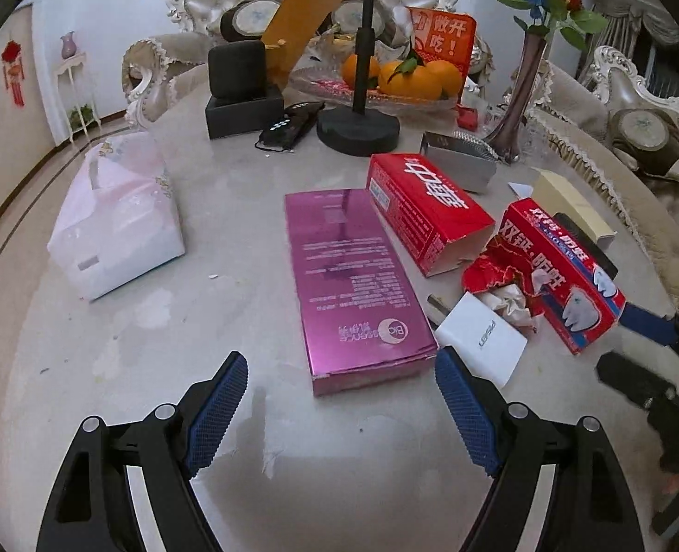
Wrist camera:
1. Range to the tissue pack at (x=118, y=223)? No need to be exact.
The depth is 134 mm.
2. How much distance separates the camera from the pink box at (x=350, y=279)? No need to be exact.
Close to 137 mm.
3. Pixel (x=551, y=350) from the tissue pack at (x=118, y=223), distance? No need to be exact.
Somewhere around 288 mm.
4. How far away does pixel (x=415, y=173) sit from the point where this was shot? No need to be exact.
I'd say 195 mm.
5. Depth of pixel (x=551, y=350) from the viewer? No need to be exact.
The camera is 146 mm from pixel (x=551, y=350).
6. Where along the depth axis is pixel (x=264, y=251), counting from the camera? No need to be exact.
185 mm from the camera.
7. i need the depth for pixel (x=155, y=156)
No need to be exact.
It's roughly 196 mm from the lens.
